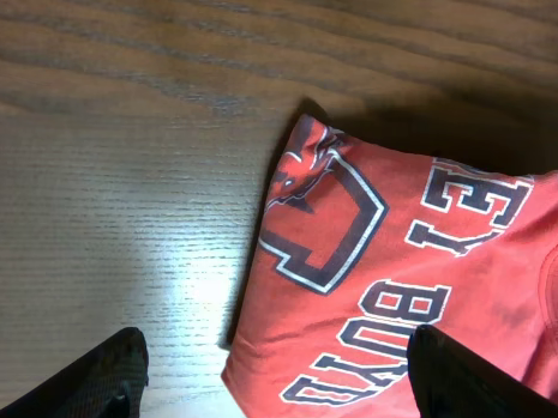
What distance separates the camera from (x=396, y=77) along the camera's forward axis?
0.667 feet

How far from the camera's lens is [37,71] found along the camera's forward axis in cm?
17.0

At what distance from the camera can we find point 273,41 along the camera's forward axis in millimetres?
185

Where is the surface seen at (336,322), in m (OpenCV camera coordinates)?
(0.028, 0.055, 0.187)

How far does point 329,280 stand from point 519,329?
0.115 m

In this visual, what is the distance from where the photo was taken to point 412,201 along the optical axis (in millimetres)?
171

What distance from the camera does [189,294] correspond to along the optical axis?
0.227 metres

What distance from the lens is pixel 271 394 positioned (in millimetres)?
202

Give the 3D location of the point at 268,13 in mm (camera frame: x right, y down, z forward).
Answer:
(-5, -91, 180)

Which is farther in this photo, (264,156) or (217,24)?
(264,156)

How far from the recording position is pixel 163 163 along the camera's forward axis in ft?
0.644

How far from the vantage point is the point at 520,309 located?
0.206 meters

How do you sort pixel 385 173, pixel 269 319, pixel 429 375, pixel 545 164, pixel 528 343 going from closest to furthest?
1. pixel 429 375
2. pixel 385 173
3. pixel 269 319
4. pixel 528 343
5. pixel 545 164

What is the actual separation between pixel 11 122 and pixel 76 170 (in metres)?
0.034

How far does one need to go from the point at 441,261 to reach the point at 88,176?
17.5 cm

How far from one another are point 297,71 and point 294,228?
7.8 centimetres

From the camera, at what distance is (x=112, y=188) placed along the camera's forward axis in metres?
0.196

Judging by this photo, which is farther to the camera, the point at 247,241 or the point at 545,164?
the point at 545,164

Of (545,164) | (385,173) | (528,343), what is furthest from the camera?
(545,164)

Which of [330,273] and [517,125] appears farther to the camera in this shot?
[517,125]

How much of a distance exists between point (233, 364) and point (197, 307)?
40 mm

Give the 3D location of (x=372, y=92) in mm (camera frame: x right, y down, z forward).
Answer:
(49, -61, 204)

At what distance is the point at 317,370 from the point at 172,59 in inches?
6.53
